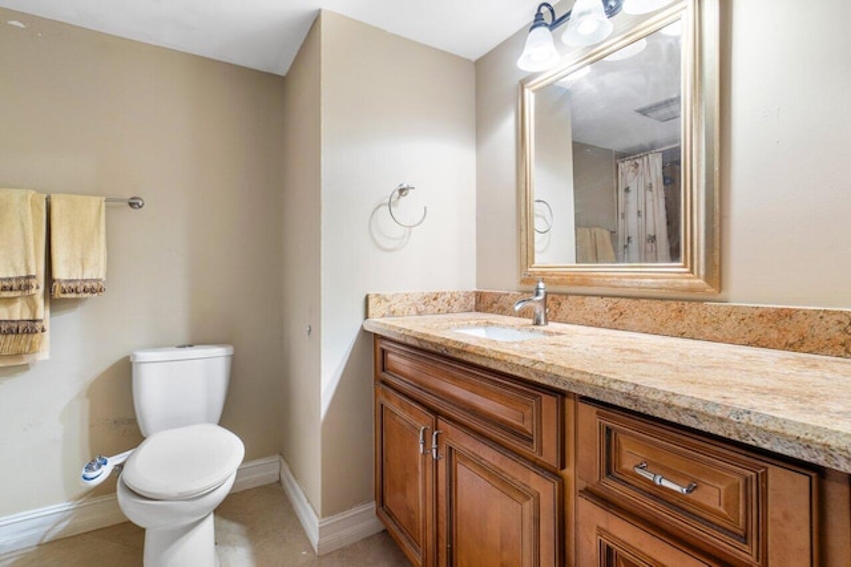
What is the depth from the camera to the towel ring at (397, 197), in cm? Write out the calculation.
Edges: (395, 187), (419, 226)
True size across the line of sight ≈ 20.1 cm
Size in the image = √((419 − 395)² + (226 − 187)²) = 46 px
Focal length ≈ 400 px
Distance = focal length × true size / size in the image = 400 × 20.1 / 46 = 174.8 cm
